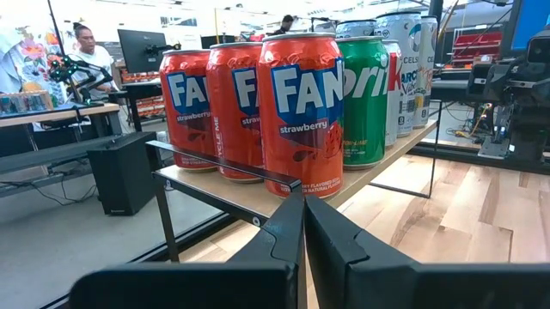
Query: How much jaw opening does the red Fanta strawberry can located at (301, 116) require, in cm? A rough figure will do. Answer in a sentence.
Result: To fit around the red Fanta strawberry can located at (301, 116), the fingers should spread 6 cm.
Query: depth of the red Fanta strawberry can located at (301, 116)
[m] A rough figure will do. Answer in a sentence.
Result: The camera sees the red Fanta strawberry can located at (301, 116) at a depth of 0.19 m.
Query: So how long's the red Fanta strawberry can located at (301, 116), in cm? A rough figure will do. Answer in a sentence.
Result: From one end to the other, the red Fanta strawberry can located at (301, 116) is roughly 10 cm.
